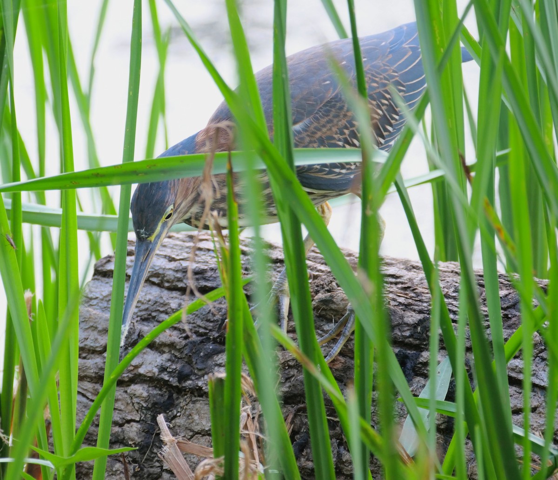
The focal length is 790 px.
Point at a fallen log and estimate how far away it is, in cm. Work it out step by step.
Position in the image: (204, 353)
Opposite edges: (80, 363), (539, 337)
Size in the image = √((539 − 80)² + (363 − 337)²) = 460 px
Physical size ≈ 35.8 cm
Distance from the camera = focal length × physical size ÷ size in the image = 790 × 35.8 ÷ 460 = 61.5 cm
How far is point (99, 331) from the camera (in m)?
0.652
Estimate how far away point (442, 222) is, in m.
0.679
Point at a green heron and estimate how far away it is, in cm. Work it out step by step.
Position in the image: (309, 131)
Opposite edges: (122, 321), (465, 50)
Size in the image = √((465 − 122)² + (321 − 50)²) = 437 px
Physical size ≈ 42.3 cm
Distance from the camera = focal length × physical size ÷ size in the image = 790 × 42.3 ÷ 437 = 76.5 cm
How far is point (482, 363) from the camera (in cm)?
36.7
